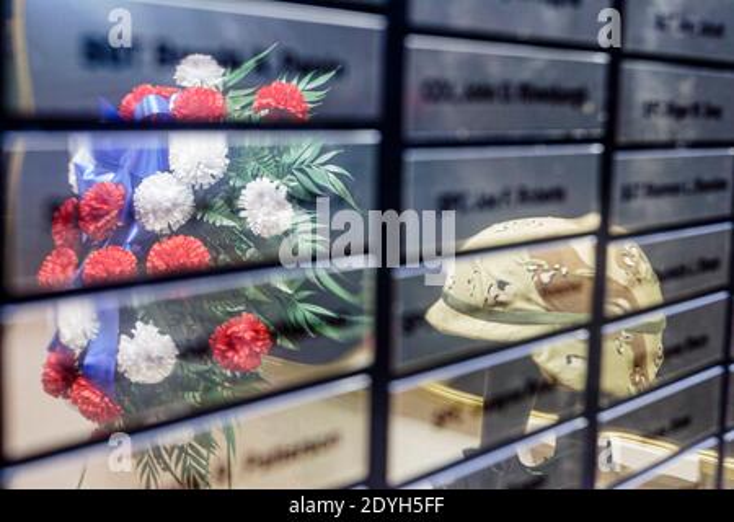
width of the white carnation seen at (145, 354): 0.08 m
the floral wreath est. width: 0.43 m
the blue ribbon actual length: 0.37 m
